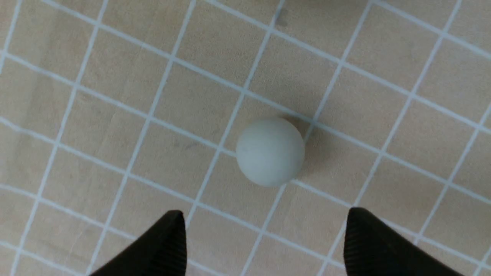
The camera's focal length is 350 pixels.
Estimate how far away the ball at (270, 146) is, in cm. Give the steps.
Actual span ≈ 3.8 cm
Opposite edges: (270, 118), (270, 186)
Span in the image = 186 − 118 = 68 px
Distance = focal length × actual span / span in the image = 350 × 3.8 / 68 = 19.6 cm
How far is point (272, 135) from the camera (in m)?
0.186
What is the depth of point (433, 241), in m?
0.231
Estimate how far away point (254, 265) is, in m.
0.236
